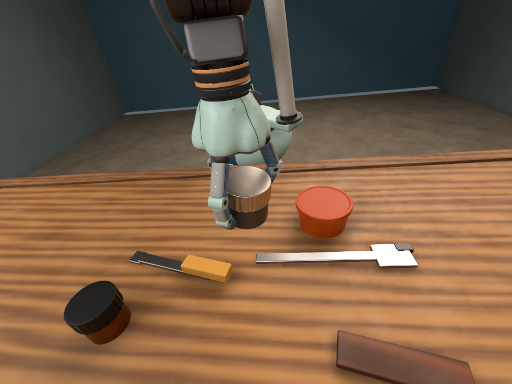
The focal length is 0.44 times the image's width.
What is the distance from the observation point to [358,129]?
9.934 ft

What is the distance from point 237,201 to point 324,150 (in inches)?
99.44

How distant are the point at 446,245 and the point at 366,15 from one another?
462.2 centimetres

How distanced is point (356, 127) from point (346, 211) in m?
2.99

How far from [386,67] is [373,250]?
4838 millimetres

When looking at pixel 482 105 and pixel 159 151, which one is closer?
pixel 159 151

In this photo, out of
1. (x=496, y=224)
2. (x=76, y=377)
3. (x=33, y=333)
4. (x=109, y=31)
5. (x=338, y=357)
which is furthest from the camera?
(x=109, y=31)

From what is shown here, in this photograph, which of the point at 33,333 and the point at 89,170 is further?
the point at 89,170

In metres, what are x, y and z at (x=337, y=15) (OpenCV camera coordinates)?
(1.298, -2.811, 3.784)

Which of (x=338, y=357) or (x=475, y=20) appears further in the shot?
(x=475, y=20)

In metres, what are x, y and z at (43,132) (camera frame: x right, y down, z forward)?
(-2.776, -0.777, 3.104)

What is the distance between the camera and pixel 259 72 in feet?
14.17

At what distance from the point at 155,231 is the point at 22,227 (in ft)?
1.23

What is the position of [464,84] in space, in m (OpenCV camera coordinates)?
(3.170, -1.635, 3.613)

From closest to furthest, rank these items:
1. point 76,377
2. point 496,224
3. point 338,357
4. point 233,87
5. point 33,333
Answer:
point 233,87, point 338,357, point 76,377, point 33,333, point 496,224

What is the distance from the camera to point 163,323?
0.38 meters

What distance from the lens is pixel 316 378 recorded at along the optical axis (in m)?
0.30

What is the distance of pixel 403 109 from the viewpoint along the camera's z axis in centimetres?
346.6

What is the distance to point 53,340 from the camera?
0.37 metres

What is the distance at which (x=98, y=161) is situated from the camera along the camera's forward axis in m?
2.99

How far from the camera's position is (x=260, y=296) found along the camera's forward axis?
1.299ft

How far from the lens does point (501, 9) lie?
2.98 metres

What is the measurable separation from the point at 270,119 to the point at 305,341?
2.279 feet
